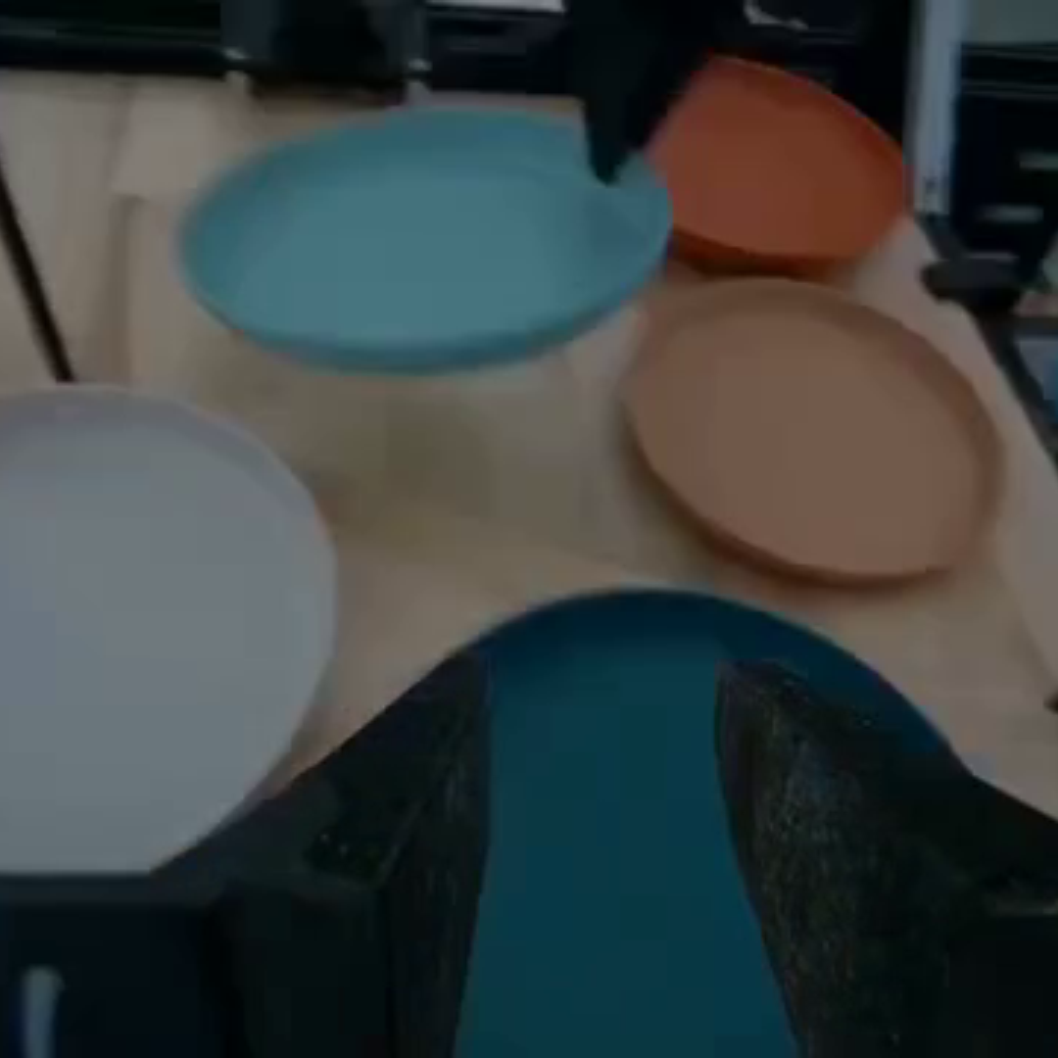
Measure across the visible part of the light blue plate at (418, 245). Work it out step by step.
Physical size: about 18.4 cm
Edges: (180, 240), (665, 240)
Size in the image = 665 - 180 = 485 px
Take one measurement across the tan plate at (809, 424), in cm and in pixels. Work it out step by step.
Physical size: about 18.3 cm
Edges: (644, 345), (982, 523)
Size in the image = sqrt((982 - 644)^2 + (523 - 345)^2) = 382 px
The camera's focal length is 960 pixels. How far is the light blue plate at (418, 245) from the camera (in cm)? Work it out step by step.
Distance from the camera = focal length * physical size / size in the image = 960 * 18.4 / 485 = 36.4 cm
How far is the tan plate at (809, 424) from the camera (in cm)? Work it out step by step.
Distance from the camera = focal length * physical size / size in the image = 960 * 18.3 / 382 = 46.0 cm
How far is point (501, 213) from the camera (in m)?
0.395
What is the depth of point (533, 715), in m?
0.310
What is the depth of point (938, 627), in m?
0.413
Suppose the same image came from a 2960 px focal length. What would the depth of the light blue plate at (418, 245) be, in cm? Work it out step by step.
Distance from the camera = focal length * physical size / size in the image = 2960 * 18.4 / 485 = 112.3 cm
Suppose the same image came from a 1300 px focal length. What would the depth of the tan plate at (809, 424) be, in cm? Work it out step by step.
Distance from the camera = focal length * physical size / size in the image = 1300 * 18.3 / 382 = 62.3 cm
